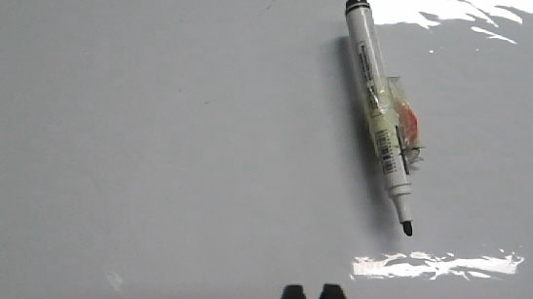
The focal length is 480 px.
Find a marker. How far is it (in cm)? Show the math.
Location: (380, 115)
Edge pixels: (366, 119), (397, 112)
Size in pixels = √((397 - 366)² + (119 - 112)²) = 32 px
Physical size ≈ 1.7 cm
Distance = focal length · physical size / size in pixels = 480 · 1.7 / 32 = 25.5 cm
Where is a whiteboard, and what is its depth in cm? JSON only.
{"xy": [176, 144], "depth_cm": 28.8}
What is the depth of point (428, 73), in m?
0.299
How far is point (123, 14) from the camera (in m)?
0.308
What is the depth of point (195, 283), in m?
0.268
